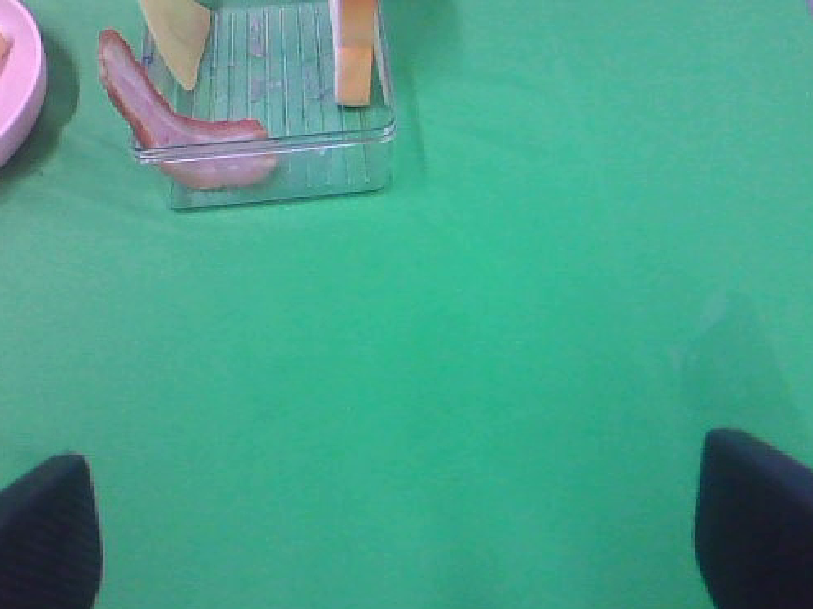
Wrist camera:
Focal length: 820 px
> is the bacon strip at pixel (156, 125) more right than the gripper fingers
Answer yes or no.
no
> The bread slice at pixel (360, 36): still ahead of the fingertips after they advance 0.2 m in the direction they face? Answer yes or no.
yes
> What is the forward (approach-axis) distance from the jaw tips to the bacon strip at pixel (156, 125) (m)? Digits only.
0.32
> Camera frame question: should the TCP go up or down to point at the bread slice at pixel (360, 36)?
up
